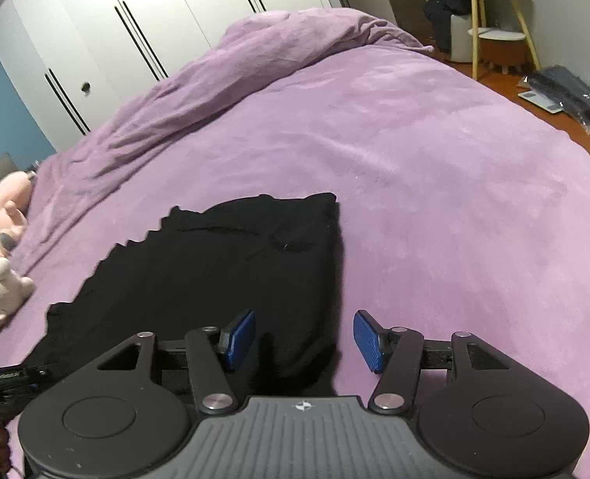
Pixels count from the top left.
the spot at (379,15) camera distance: 98.3 inches
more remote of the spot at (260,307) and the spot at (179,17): the spot at (179,17)
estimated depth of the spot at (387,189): 9.1 inches
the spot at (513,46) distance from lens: 40.5 inches
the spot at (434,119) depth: 10.5 inches
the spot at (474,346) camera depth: 2.9 inches
